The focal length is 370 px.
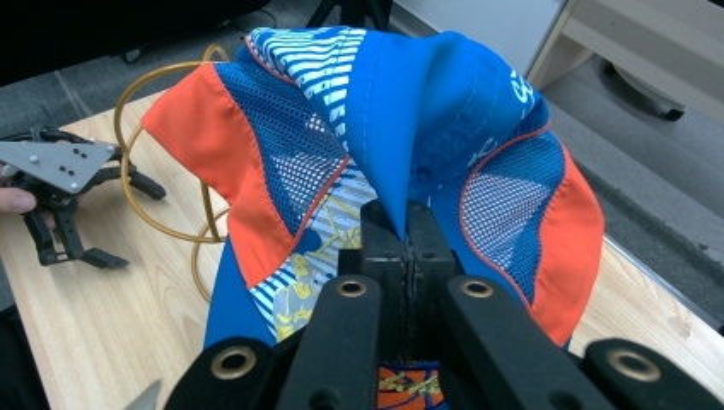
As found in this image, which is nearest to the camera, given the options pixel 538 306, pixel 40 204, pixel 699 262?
pixel 538 306

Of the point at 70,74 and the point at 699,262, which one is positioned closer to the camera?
the point at 699,262

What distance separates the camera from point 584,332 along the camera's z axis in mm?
412

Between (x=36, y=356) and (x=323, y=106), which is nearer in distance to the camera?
(x=323, y=106)

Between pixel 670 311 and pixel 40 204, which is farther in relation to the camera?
pixel 670 311

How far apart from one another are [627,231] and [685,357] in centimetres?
99.7

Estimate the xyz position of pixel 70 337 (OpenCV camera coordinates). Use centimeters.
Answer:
(-28.8, 13.2, 36.5)

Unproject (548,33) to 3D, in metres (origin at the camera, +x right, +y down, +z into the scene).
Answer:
(0.676, -0.618, 1.329)

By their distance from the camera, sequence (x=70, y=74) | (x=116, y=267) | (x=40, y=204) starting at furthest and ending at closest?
1. (x=70, y=74)
2. (x=116, y=267)
3. (x=40, y=204)

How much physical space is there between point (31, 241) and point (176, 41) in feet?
4.821

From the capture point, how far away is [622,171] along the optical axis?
1.386 meters

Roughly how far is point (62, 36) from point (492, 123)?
1.601m

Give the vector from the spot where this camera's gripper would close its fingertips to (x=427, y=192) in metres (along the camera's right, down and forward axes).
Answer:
(0.015, -0.011, 0.022)

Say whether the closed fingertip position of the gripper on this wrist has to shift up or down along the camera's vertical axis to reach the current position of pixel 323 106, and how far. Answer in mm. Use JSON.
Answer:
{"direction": "up", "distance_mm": 32}

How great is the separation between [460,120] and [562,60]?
5.710ft

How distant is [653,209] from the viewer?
1.297m

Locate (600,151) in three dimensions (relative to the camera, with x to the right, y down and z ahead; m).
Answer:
(0.932, -0.208, 1.439)

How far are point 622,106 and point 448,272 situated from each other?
76.43 inches

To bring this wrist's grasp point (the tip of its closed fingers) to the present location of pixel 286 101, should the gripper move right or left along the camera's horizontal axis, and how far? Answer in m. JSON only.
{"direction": "left", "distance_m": 0.035}

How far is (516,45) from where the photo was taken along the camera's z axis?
4.679 ft

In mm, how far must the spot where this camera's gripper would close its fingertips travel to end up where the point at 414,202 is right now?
11

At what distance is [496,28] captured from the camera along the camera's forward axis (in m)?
1.454

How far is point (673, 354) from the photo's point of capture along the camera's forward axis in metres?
0.406

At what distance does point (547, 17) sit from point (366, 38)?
4.838 feet

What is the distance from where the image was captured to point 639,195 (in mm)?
1325

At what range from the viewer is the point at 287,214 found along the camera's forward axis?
140mm

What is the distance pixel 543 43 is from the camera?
1.360 meters
